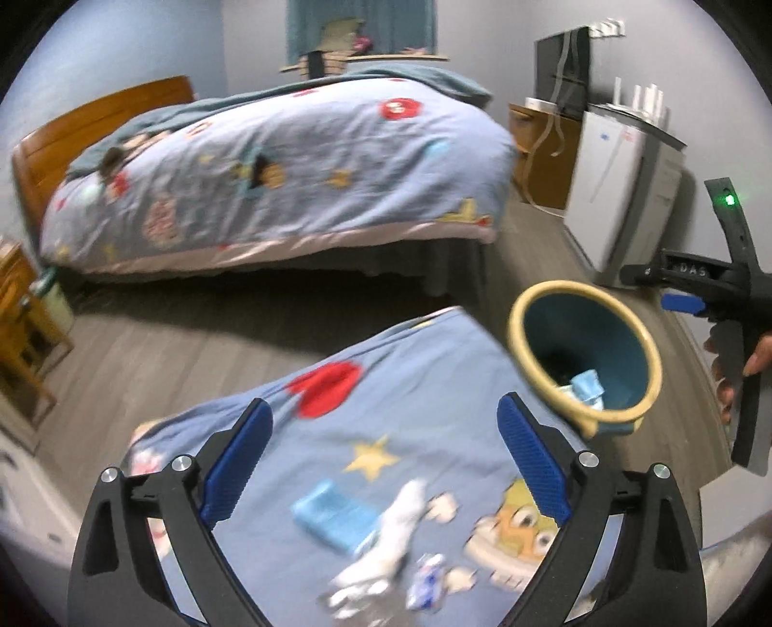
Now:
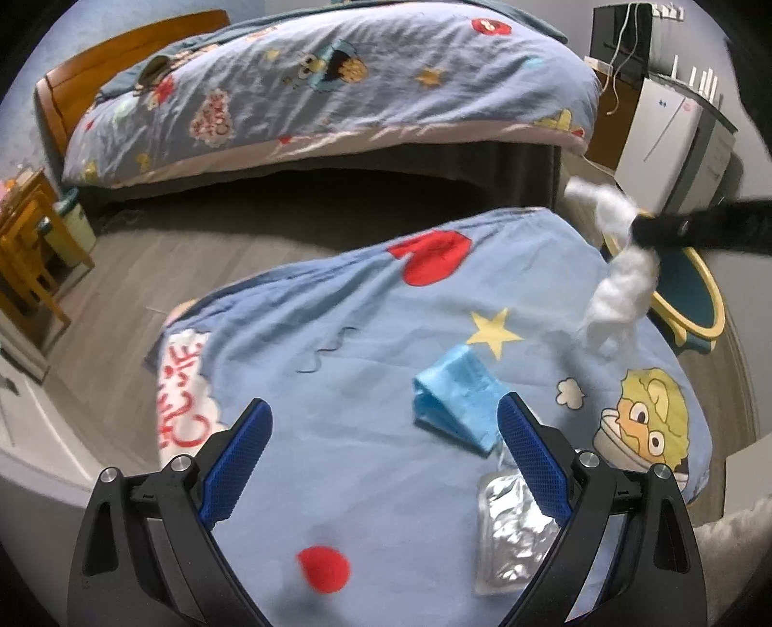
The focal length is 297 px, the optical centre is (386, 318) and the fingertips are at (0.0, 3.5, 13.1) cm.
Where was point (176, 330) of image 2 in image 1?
[140, 447]
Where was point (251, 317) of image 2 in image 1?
[189, 445]
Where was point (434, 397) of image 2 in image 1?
[303, 520]
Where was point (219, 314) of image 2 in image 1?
[168, 439]
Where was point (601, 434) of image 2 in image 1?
[471, 544]
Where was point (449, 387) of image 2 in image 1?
[314, 514]
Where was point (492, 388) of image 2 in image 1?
[361, 509]
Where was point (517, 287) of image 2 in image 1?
[400, 411]
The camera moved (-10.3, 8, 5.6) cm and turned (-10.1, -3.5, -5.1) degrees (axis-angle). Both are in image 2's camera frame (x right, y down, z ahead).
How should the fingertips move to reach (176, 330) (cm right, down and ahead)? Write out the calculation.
Same point in image 1: (140, 447)
Lens distortion: too large to triangulate
Estimated depth ≈ 24.7 cm
Right of the camera ≈ -21.3 cm
Down from the camera ≈ 1.2 cm
Offset = (right, down, depth) - fingertips = (-21.3, 1.2, 24.7) - (0.0, 3.5, 13.1) = (-21.3, -2.3, 11.6) cm
Between the fingers? no
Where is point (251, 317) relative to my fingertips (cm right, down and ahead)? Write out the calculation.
Same point in image 1: (189, 445)
Lens distortion: too large to triangulate
Estimated depth ≈ 24.7 cm
Right of the camera ≈ -12.1 cm
Down from the camera ≈ -0.1 cm
Offset = (right, down, depth) - fingertips = (-12.1, -0.1, 24.7) - (0.0, 3.5, 13.1) = (-12.1, -3.6, 11.6) cm
Between the fingers? no
